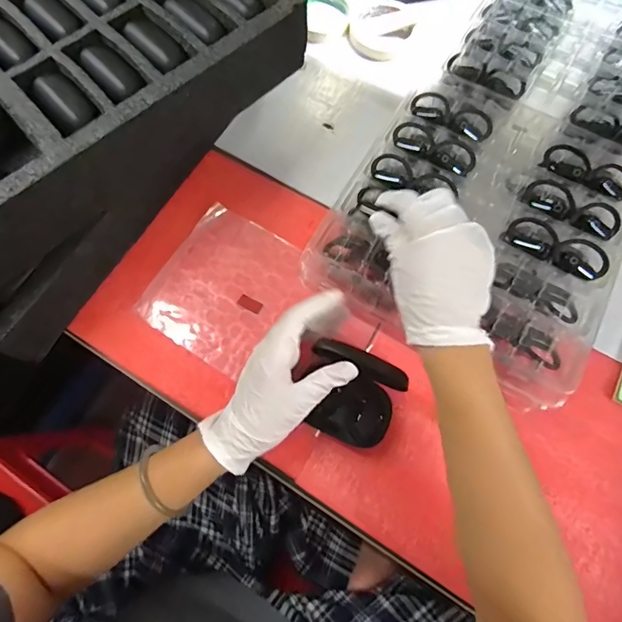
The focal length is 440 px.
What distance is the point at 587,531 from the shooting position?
42.3 cm

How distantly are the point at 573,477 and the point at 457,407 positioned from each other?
0.552ft

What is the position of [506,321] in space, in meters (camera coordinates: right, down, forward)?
(0.171, 0.007, 0.402)

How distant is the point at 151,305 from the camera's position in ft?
1.51

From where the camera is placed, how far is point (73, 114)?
1.183 feet

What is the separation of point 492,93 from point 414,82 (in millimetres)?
125

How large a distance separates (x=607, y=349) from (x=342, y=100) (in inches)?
15.95

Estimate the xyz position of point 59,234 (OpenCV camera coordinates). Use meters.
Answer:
(-0.228, -0.070, 0.388)

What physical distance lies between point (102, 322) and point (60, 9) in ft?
1.02

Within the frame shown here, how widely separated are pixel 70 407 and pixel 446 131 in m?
1.14

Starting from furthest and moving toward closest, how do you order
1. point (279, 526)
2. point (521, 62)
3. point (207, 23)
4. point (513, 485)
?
point (279, 526) → point (521, 62) → point (207, 23) → point (513, 485)

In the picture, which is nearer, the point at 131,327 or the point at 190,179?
the point at 131,327

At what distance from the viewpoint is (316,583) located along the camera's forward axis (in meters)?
0.59

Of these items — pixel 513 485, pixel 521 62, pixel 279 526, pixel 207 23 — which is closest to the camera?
pixel 513 485

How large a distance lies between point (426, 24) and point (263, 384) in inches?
21.31

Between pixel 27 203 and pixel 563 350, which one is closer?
pixel 27 203

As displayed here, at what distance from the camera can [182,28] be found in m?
0.39

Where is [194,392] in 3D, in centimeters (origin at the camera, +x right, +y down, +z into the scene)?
(-11.6, 7.8, 44.7)

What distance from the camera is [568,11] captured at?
0.49 m

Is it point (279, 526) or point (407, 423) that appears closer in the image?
point (407, 423)

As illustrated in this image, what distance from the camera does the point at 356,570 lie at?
58.8 centimetres

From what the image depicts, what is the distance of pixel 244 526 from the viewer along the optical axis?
1.927 feet

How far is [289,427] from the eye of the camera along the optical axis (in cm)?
38.4
